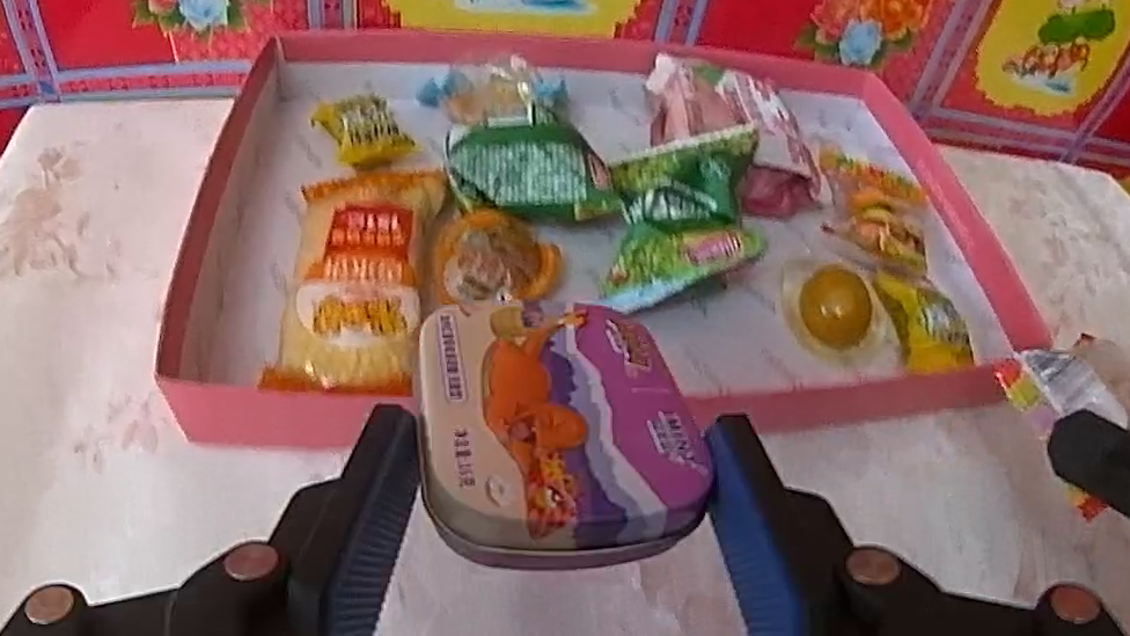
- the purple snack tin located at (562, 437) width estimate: 4.7 centimetres.
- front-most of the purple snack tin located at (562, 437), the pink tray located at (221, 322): The purple snack tin.
